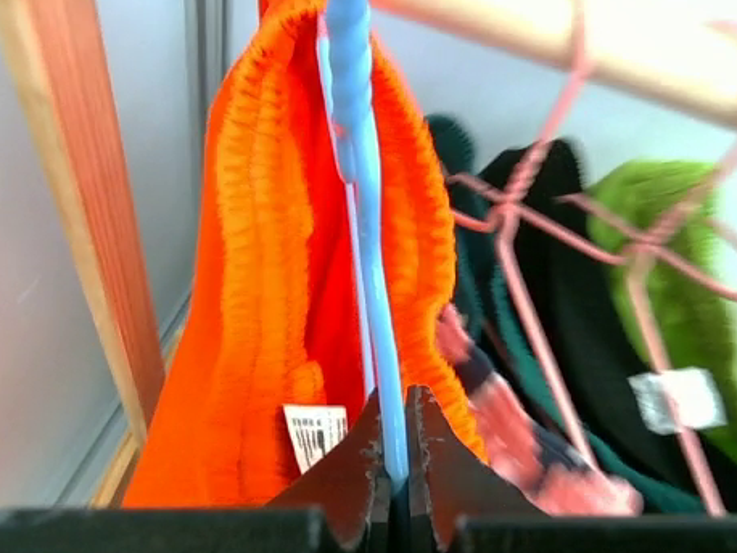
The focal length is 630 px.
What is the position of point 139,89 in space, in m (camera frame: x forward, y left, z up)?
(0.550, 0.194, 0.159)

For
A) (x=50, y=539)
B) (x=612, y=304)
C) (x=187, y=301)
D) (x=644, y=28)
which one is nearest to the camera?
(x=50, y=539)

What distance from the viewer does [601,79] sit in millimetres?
222

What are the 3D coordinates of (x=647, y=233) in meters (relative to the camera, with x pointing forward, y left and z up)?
(0.431, -0.198, 0.031)

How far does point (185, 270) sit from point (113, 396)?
0.580 feet

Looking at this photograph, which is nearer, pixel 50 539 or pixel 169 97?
pixel 50 539

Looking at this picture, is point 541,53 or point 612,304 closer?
point 541,53

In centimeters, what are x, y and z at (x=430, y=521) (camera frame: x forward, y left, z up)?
(6.8, -0.7, -2.8)

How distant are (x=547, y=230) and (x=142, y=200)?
1.387 feet

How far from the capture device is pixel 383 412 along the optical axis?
115 mm

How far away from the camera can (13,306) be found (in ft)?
1.594

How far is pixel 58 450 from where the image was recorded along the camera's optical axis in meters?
0.640

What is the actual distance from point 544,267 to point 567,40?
7.60 inches

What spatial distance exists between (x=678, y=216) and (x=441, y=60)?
0.265 metres

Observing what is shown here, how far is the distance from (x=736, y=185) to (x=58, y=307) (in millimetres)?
609

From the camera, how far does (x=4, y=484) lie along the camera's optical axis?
55.8cm

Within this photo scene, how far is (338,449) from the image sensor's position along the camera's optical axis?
98 millimetres

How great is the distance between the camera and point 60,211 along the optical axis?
13.49 inches

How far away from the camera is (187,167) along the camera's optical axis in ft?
2.309

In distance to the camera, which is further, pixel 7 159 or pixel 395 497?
pixel 7 159

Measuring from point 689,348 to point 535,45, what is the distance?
0.914 ft

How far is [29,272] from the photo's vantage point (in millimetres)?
489

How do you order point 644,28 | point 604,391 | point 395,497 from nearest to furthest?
point 395,497
point 644,28
point 604,391
